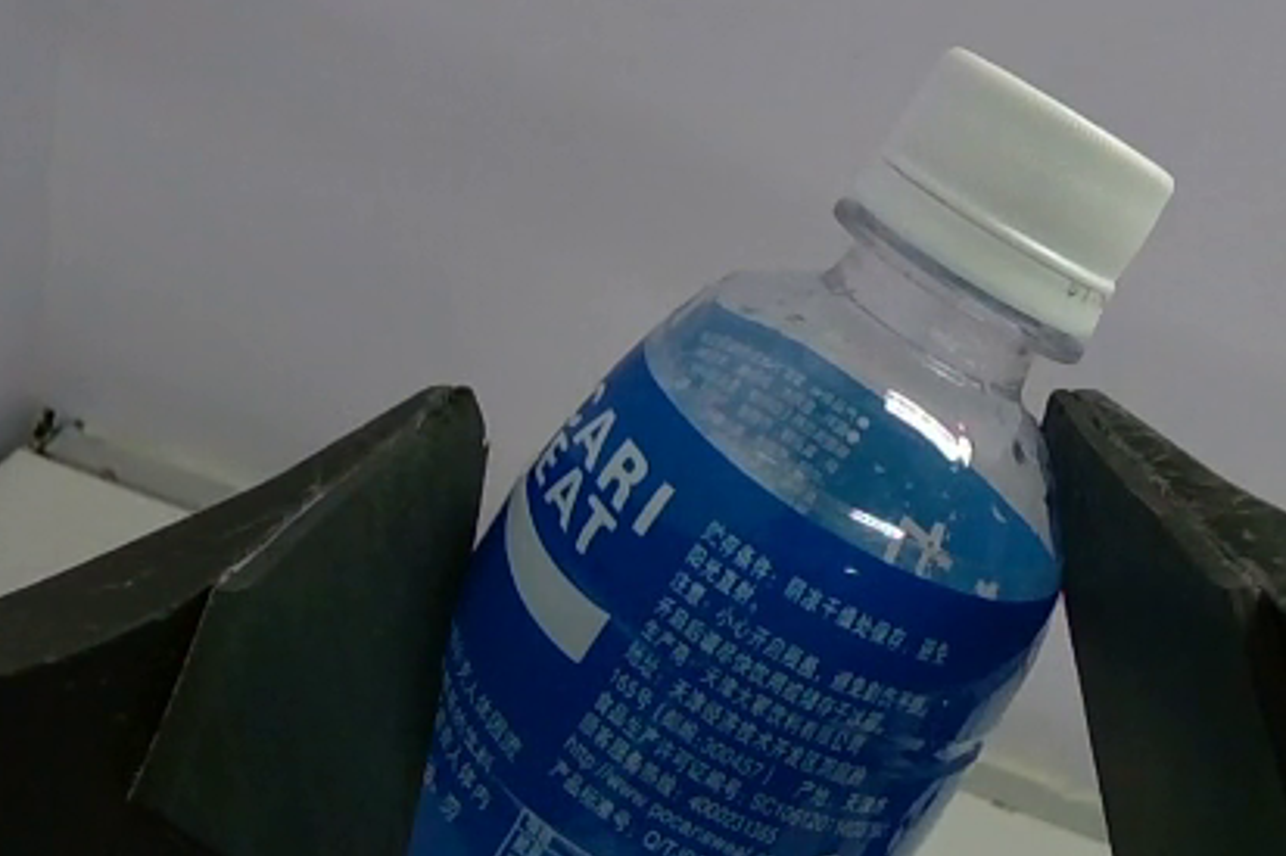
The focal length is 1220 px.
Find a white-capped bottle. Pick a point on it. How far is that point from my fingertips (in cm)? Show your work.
Where the fingertips would meet: pixel (761, 415), depth ≈ 14.9 cm
White-capped bottle: pixel (739, 670), depth ≈ 11.1 cm
Forward = object depth - fingertip depth = 11.1 - 14.9 = -3.8 cm
Right of the fingertips ≈ -0.1 cm
Down from the fingertips ≈ 1.9 cm
Distance = √(forward² + right² + down²) = √((-3.8)² + (-0.1)² + 1.9²) = 4.2 cm
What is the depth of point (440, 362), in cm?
62.1
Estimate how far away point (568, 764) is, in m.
0.114
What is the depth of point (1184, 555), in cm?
9.7
